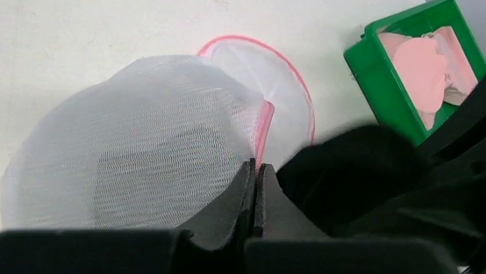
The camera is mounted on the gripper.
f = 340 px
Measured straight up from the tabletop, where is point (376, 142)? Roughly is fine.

7 in

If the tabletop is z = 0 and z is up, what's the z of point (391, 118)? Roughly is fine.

1 in

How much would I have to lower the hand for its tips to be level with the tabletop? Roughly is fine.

6 in

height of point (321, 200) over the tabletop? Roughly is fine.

5 in

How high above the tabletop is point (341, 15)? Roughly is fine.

0 in

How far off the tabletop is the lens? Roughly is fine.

11 in

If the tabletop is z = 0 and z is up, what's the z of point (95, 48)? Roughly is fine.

0 in

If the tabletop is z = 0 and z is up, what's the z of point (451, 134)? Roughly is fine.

8 in

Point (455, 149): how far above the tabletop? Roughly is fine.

8 in

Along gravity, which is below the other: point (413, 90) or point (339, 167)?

point (413, 90)

